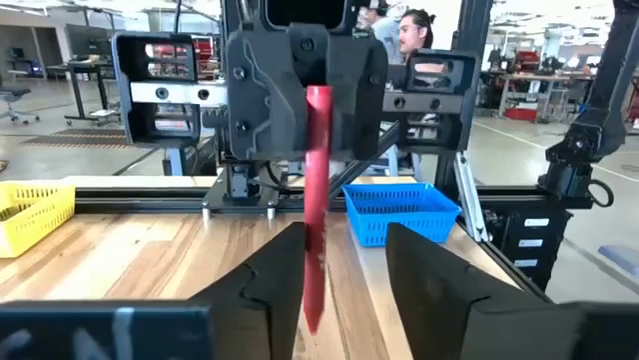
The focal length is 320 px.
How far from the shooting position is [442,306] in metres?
0.07

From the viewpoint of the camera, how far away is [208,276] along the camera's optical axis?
394 mm

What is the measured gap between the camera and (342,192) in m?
0.58

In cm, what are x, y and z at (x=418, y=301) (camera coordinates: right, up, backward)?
(2.4, -2.9, -7.9)

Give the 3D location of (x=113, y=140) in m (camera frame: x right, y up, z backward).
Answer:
(-2.650, 0.536, -4.081)

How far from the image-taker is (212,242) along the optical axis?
46.6 centimetres

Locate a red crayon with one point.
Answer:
(315, 200)

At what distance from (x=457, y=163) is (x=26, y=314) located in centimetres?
57.0

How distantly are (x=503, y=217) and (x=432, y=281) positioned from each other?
1.967 ft

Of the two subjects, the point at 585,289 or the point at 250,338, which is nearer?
the point at 250,338

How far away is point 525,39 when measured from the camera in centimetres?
442.8

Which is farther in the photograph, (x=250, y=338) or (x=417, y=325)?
(x=417, y=325)

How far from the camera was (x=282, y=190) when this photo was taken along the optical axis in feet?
1.92

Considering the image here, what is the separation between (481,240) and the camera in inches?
19.07

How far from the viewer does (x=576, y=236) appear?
86.36 inches

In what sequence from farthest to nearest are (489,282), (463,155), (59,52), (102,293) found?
(59,52), (463,155), (102,293), (489,282)

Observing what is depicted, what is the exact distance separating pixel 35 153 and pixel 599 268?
505.3 centimetres

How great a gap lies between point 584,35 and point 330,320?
18.680 ft
